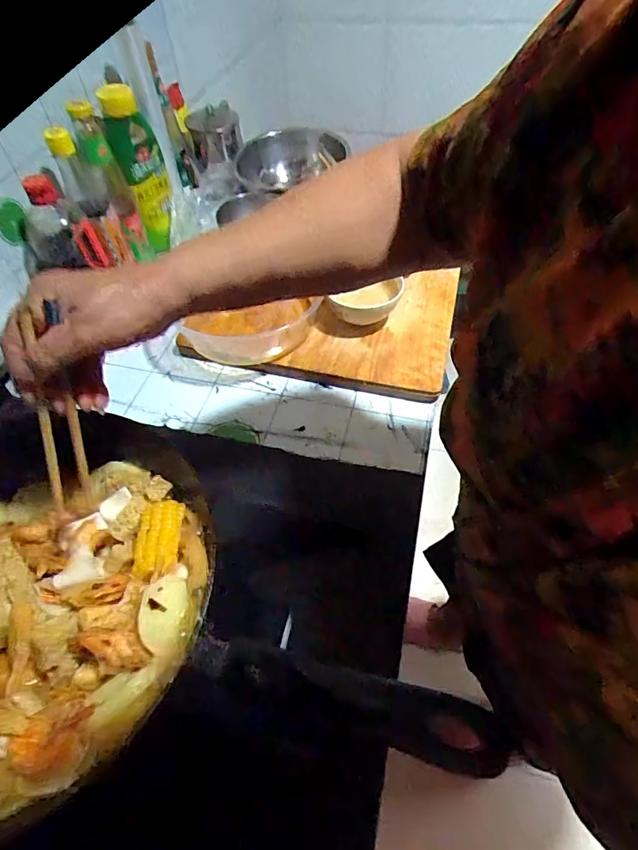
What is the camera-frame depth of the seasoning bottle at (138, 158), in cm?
76.8
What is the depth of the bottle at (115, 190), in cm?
72.4
